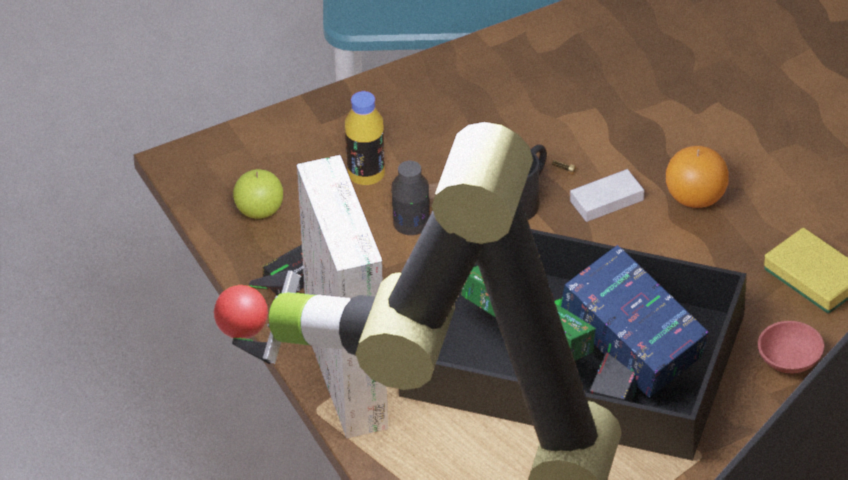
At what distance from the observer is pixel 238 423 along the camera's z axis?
5.68m

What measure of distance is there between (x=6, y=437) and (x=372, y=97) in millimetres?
951

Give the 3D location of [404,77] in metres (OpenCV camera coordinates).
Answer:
(-0.027, -0.221, 5.271)

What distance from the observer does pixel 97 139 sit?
6.11m

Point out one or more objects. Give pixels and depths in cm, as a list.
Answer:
- bowl (790, 346): 489.7 cm
- bottle (410, 199): 500.9 cm

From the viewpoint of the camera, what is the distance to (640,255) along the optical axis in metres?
4.92

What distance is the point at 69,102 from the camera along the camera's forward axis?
6175mm

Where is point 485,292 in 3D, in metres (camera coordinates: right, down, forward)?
(0.077, 0.066, 4.864)

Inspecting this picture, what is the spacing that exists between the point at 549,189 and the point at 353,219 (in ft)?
1.72

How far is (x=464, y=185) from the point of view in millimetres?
4244

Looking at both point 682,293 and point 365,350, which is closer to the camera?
point 365,350

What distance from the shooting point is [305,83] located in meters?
6.20

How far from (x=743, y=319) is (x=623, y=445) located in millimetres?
267

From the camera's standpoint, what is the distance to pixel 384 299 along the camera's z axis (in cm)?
439.3

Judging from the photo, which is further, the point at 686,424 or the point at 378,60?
the point at 378,60

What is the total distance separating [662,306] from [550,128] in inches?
18.13

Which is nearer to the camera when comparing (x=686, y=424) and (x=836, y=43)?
(x=686, y=424)

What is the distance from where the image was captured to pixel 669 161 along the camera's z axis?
16.877 feet
